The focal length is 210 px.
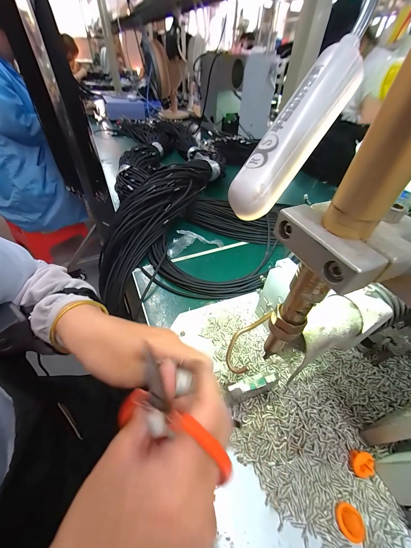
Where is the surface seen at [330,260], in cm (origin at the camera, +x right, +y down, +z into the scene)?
(4.3, -0.5, 7.4)

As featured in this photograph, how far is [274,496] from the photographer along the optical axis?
0.17m

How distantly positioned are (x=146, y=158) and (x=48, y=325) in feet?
1.88

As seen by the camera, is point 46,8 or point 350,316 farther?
point 46,8

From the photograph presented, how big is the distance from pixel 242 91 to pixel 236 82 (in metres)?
0.04

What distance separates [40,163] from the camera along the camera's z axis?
1.08m

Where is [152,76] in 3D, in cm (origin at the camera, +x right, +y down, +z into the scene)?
(-26.9, -99.7, 108.1)

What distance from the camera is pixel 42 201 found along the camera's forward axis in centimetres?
118.6

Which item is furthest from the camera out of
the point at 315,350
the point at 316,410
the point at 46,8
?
the point at 46,8

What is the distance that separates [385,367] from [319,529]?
172 mm

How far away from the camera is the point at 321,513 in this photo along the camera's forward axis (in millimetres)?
168

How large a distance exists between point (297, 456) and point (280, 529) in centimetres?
4.9

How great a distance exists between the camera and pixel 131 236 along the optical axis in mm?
385

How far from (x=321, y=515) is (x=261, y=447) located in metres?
0.06

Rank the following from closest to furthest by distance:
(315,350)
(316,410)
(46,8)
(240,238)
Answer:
(315,350) → (316,410) → (240,238) → (46,8)

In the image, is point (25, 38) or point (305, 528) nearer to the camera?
point (305, 528)

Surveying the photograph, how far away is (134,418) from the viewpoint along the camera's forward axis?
127 millimetres

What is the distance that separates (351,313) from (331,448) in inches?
5.54

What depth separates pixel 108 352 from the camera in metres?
0.16

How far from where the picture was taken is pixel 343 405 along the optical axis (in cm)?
22.0

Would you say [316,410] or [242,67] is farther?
[242,67]

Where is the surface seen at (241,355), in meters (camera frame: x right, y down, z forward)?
(0.042, 0.096, 0.252)

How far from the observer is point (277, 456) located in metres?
0.19
